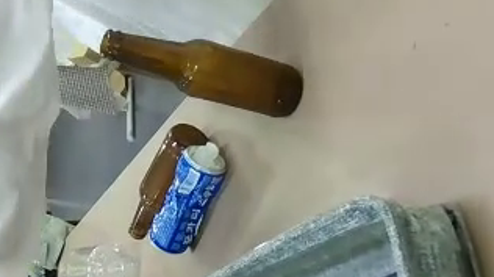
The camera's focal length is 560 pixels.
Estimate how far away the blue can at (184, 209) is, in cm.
67.5
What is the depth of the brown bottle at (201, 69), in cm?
50.1
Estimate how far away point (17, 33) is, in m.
0.443
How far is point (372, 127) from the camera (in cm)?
44.3
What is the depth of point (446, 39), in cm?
38.2
